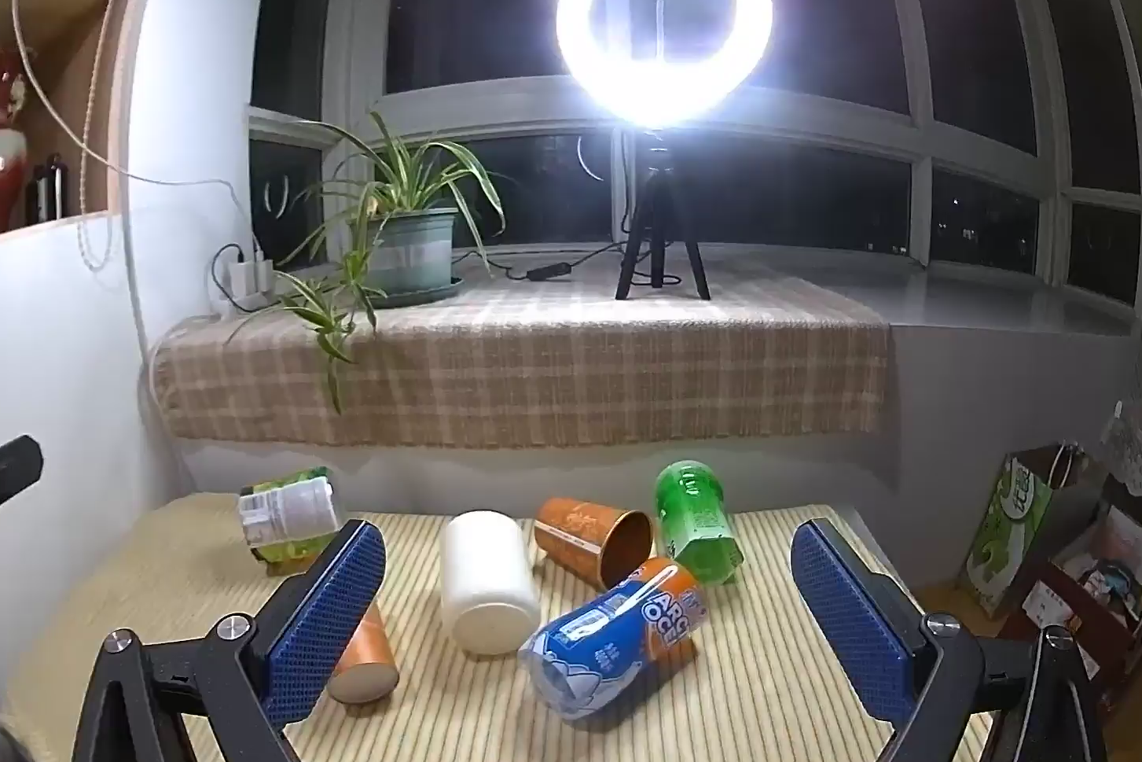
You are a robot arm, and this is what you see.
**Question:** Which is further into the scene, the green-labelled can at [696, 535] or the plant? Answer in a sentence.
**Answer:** Between the green-labelled can at [696, 535] and the plant, the greater distance from the camera belongs to the plant.

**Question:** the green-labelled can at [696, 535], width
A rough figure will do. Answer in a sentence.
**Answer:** The real width of the green-labelled can at [696, 535] is roughly 6 centimetres.

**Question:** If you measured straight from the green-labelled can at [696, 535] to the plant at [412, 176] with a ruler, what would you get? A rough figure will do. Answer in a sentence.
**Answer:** The direct distance between the green-labelled can at [696, 535] and the plant at [412, 176] works out to 53 centimetres.

